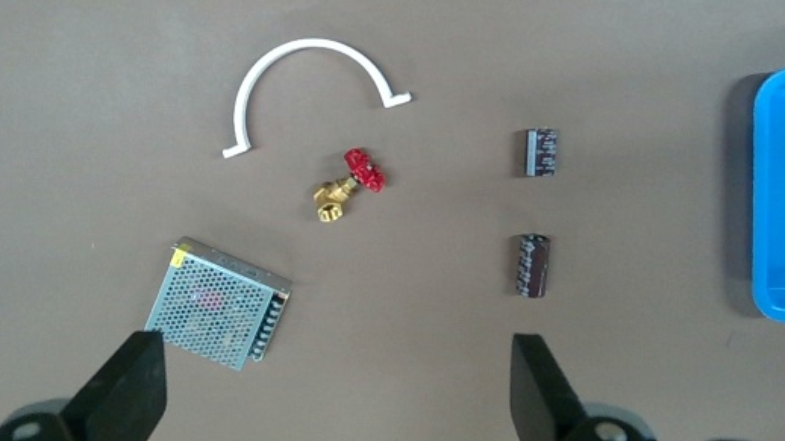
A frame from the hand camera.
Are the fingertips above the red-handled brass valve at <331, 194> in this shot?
No.
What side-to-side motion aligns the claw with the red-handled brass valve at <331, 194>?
Left 3.5cm.
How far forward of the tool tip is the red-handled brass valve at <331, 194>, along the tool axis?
43.3cm.
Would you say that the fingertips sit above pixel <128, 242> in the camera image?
No.
